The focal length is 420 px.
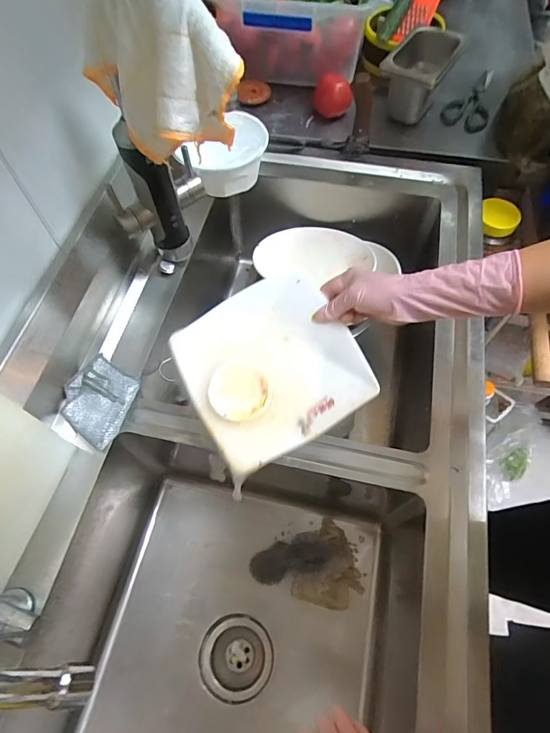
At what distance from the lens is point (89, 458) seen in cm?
57.1

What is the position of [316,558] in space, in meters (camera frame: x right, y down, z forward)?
(0.064, 0.300, 0.655)

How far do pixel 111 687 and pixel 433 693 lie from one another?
18.30 inches

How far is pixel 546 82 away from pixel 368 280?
1.861 feet

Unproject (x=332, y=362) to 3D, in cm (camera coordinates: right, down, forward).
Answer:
(6.9, -0.5, 50.5)

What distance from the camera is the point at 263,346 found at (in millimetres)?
525

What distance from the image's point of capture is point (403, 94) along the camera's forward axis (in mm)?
772

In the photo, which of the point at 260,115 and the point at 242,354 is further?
the point at 260,115

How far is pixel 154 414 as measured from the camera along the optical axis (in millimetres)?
571

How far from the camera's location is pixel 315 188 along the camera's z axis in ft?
2.661

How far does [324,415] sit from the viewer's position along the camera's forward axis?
480 millimetres

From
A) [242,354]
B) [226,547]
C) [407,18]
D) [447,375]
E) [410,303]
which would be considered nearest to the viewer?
[410,303]

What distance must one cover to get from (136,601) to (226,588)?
0.470 feet

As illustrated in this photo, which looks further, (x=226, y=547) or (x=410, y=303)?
(x=226, y=547)

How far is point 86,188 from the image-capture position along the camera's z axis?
0.601 meters

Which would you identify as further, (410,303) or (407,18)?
(407,18)

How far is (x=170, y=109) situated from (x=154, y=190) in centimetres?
19.9

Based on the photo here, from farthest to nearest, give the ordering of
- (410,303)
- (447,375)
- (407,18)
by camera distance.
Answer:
(407,18), (447,375), (410,303)

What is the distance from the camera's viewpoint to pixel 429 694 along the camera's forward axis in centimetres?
54.5

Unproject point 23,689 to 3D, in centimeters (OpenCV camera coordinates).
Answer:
(-13.4, 17.2, 22.3)

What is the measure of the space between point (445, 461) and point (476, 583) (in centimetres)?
19.0

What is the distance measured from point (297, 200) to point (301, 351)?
0.465 m

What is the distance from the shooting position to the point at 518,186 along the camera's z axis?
81.6cm
